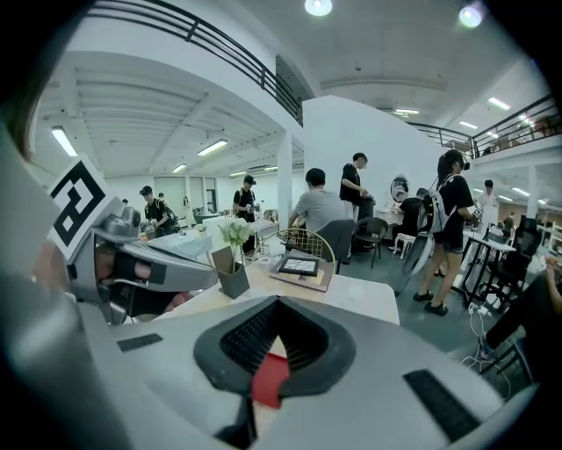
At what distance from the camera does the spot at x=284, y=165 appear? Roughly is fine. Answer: about 248 cm
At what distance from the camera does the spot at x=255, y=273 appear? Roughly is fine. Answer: about 55 cm
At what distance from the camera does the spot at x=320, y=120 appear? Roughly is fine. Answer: about 261 cm
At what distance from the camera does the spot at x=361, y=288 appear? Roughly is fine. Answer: about 41 cm
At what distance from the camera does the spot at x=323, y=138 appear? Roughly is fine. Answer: about 270 cm
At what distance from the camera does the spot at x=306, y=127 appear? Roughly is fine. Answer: about 281 cm
